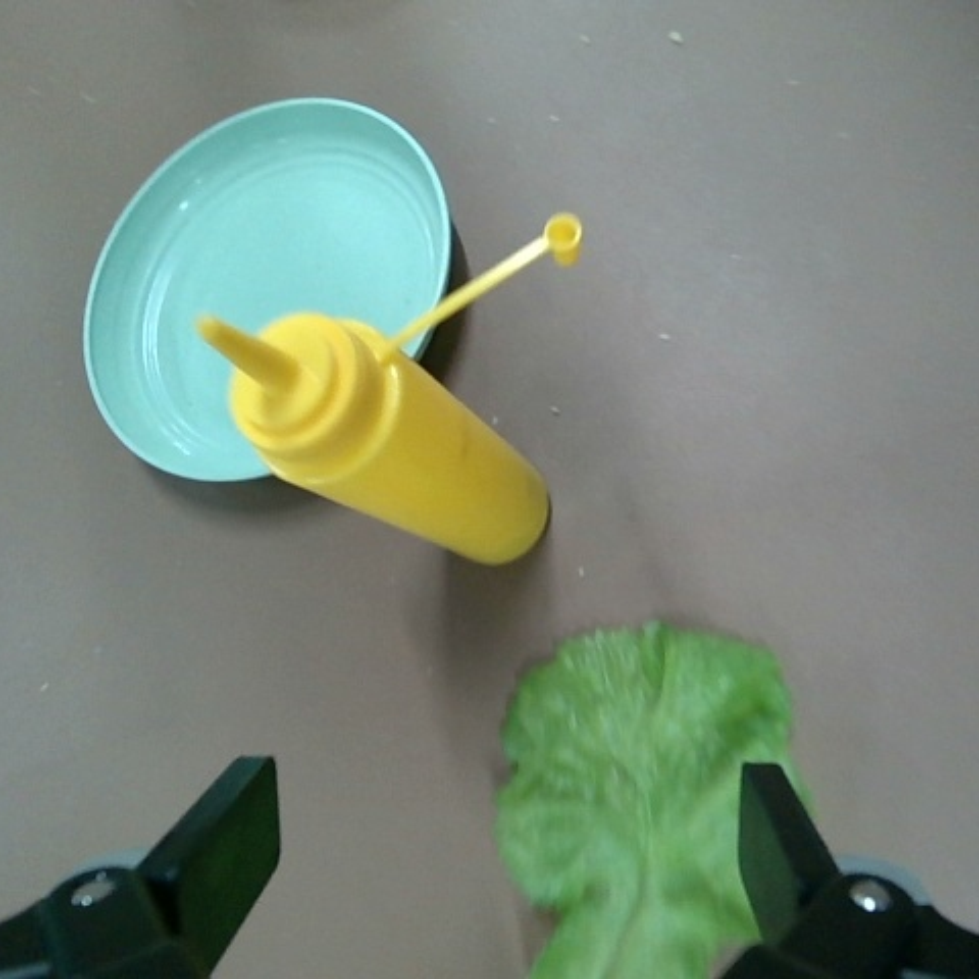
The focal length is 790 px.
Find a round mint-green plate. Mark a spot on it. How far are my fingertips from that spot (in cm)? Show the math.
Where the fingertips would meet: pixel (515, 780), depth ≈ 16.4 cm
Round mint-green plate: pixel (298, 204), depth ≈ 39.9 cm
Ahead = object depth - fingertip depth = 39.9 - 16.4 = 23.5 cm
Right of the fingertips ≈ -12.6 cm
Down from the fingertips ≈ -20.6 cm
Distance = √(ahead² + right² + down²) = √(23.5² + (-12.6)² + (-20.6)²) = 33.7 cm
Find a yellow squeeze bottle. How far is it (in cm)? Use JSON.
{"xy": [343, 417], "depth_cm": 18.7}
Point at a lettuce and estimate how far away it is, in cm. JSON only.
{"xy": [633, 733], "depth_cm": 27.2}
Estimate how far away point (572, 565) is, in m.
0.320
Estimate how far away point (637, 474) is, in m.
0.323
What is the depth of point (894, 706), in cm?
27.5
